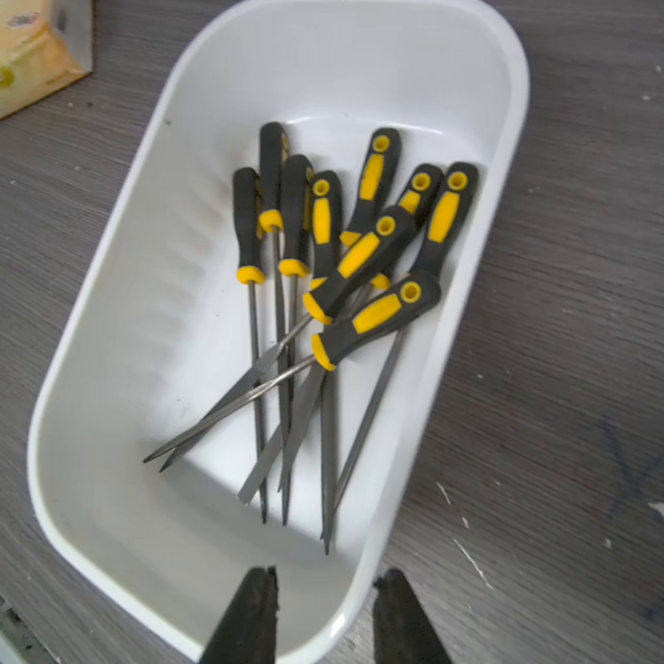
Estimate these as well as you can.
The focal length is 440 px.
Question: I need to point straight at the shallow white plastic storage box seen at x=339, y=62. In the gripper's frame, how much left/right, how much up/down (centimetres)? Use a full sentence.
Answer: In the gripper frame, pointing the fingers straight at the shallow white plastic storage box seen at x=339, y=62 calls for a shift of 0.1 cm right and 10.3 cm up.

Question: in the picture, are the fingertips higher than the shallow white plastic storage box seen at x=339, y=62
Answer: No.

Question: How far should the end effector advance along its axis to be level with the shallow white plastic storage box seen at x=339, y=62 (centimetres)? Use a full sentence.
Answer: The approach depth from the fingertips to the shallow white plastic storage box seen at x=339, y=62 is about 18.2 cm.

